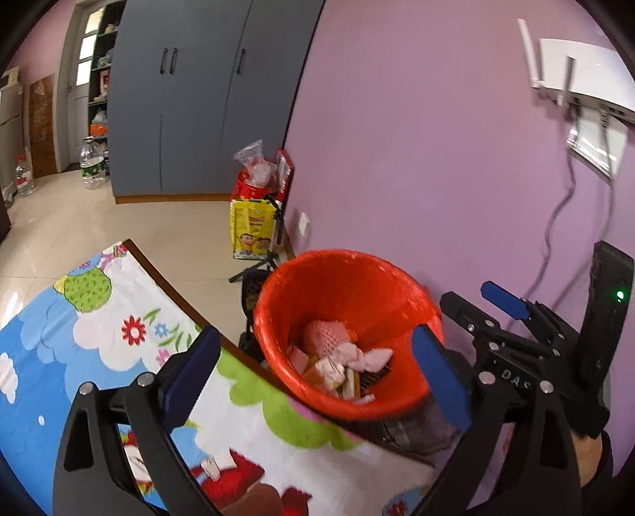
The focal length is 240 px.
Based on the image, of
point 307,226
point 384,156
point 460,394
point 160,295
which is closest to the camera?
point 460,394

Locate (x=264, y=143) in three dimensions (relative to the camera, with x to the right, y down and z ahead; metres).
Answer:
(-0.330, -0.749, 1.403)

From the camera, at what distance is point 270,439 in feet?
0.634

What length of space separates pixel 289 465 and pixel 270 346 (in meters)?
0.132

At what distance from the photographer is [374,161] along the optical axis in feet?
1.954

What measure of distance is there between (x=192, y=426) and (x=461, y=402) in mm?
239

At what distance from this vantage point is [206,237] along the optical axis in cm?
129.4

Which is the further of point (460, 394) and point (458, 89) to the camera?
point (458, 89)

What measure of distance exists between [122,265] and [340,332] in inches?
15.68

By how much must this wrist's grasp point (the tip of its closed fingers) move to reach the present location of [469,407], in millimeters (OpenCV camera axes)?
(51, 14, -72)

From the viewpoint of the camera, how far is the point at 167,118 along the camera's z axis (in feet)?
3.482

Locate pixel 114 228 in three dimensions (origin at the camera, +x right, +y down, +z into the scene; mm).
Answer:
(-1261, -206, 1129)

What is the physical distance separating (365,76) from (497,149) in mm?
533

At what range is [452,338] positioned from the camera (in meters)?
0.367

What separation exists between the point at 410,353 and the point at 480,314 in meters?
0.250

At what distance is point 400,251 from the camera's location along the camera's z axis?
0.521 meters

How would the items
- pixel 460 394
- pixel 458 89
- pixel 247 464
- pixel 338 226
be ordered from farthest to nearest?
pixel 338 226, pixel 458 89, pixel 247 464, pixel 460 394

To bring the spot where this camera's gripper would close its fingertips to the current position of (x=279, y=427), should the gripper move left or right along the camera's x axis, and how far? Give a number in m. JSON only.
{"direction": "left", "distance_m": 0.037}

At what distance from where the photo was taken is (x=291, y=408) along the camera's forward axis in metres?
0.224

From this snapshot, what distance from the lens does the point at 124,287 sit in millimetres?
268

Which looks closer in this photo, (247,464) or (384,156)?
(247,464)

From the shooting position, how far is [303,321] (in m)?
0.439

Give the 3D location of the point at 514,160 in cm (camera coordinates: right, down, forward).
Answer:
(29.1, -14.7, 24.8)

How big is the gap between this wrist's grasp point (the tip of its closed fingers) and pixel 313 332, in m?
0.320

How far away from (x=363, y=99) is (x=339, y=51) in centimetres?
39.2

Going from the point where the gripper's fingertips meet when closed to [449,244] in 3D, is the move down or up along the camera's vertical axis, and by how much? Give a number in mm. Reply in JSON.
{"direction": "up", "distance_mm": 64}
